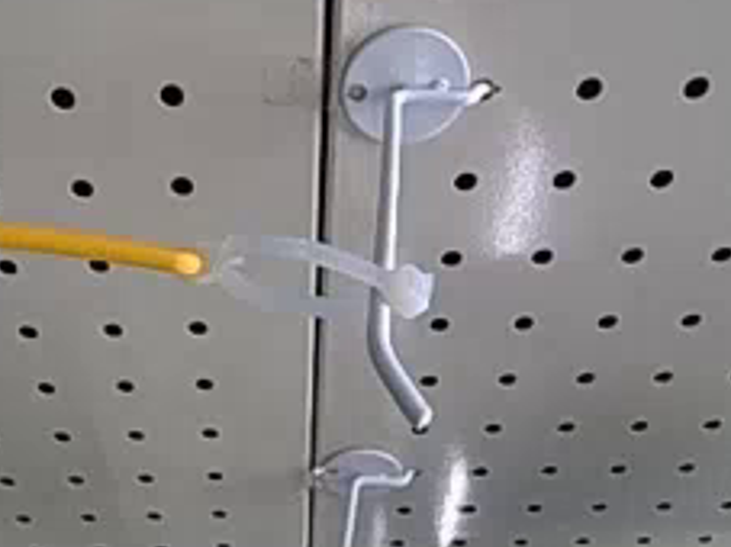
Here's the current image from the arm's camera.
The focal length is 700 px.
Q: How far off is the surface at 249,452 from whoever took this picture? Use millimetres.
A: Looks like 282 mm.
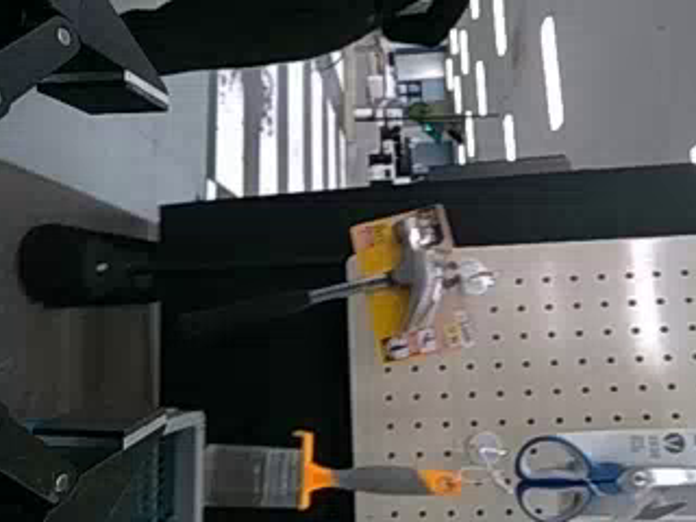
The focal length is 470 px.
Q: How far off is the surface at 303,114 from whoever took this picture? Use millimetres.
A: Looks like 2175 mm.
